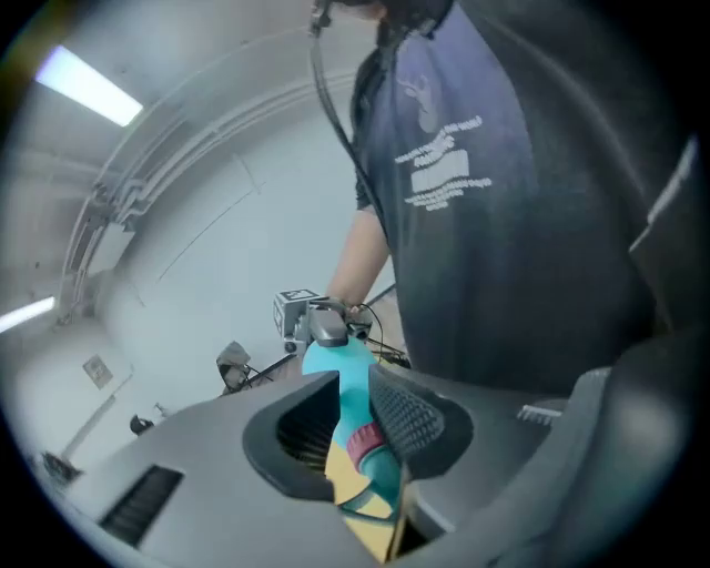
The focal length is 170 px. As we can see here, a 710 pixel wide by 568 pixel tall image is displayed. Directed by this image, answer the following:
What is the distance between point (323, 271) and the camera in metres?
2.635

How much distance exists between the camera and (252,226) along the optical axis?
220.3 centimetres

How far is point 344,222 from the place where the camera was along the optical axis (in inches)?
100.84

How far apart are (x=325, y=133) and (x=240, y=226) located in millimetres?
1988

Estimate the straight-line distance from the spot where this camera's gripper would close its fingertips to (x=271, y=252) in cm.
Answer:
263.5

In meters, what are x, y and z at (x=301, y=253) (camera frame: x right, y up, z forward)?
(-0.830, 0.437, 2.487)

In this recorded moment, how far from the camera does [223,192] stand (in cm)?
195.8

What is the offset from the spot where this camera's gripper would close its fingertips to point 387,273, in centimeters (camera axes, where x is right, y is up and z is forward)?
(57.6, 20.5, 286.4)

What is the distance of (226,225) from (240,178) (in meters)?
0.750

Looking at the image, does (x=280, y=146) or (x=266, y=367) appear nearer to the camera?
(x=280, y=146)

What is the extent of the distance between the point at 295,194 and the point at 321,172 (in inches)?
20.82

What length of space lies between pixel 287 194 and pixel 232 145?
126.8 cm

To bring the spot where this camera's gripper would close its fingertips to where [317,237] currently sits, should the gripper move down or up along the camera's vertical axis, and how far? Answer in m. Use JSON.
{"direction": "up", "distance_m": 0.732}

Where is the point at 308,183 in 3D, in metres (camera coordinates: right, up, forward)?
(-0.701, 1.494, 2.285)

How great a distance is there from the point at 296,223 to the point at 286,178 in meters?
0.722

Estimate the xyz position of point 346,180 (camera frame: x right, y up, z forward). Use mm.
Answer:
(-135, 1614, 2419)

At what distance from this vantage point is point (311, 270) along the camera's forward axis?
8.466ft

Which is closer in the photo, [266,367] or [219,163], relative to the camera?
[219,163]

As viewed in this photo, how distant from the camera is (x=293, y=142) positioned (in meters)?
2.058

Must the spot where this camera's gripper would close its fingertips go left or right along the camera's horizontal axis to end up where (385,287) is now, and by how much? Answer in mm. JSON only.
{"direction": "right", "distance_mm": 546}

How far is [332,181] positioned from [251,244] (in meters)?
1.572

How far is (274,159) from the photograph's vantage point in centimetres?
205.3

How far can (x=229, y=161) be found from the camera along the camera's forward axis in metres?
1.857

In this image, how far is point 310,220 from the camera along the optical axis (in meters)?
2.416
